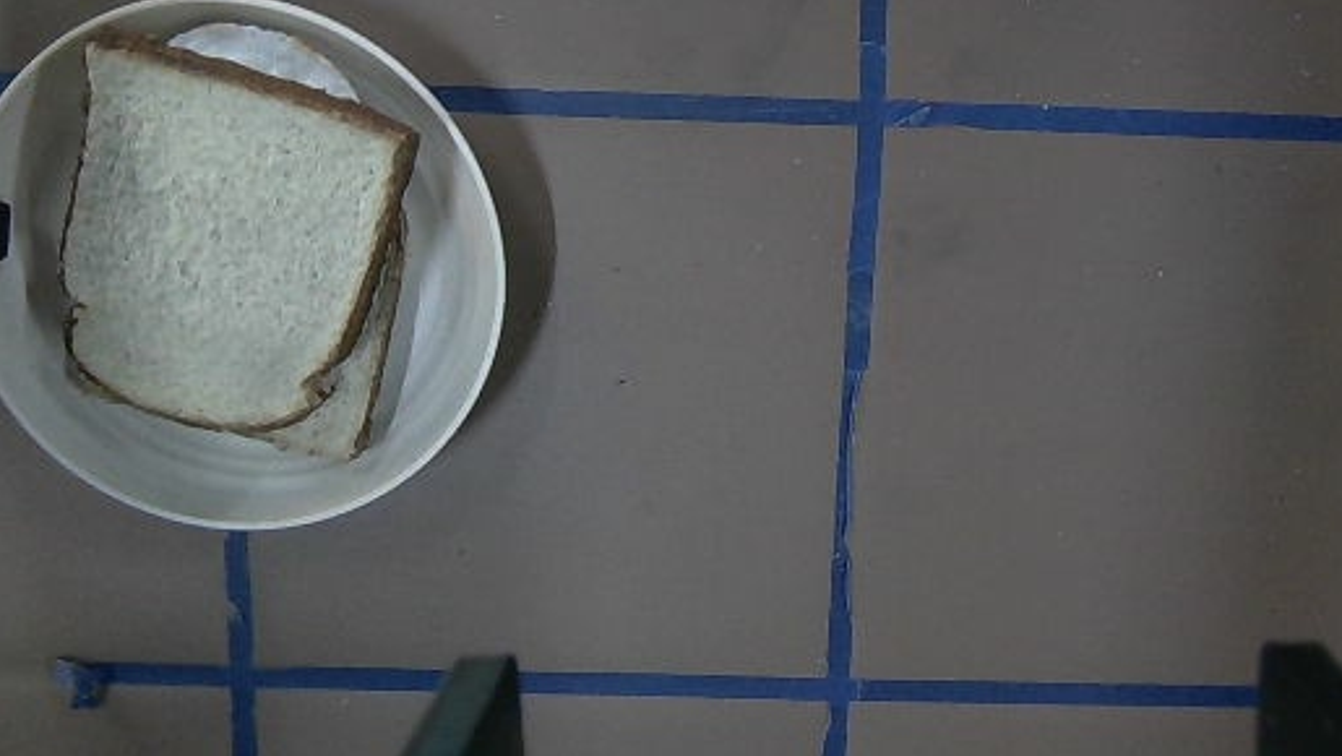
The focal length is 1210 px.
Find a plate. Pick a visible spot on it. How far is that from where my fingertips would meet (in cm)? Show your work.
Where the fingertips would meet: at (881, 676), depth ≈ 16.0 cm
Plate: at (194, 475), depth ≈ 47.0 cm
Forward = object depth - fingertip depth = 47.0 - 16.0 = 31.0 cm
Right of the fingertips ≈ -24.4 cm
Down from the fingertips ≈ 3.4 cm
Straight-line distance = sqrt(forward^2 + right^2 + down^2) = sqrt(31.0^2 + (-24.4)^2 + 3.4^2) = 39.6 cm
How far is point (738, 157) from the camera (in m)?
0.468
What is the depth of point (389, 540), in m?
0.490
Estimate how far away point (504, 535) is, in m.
0.491
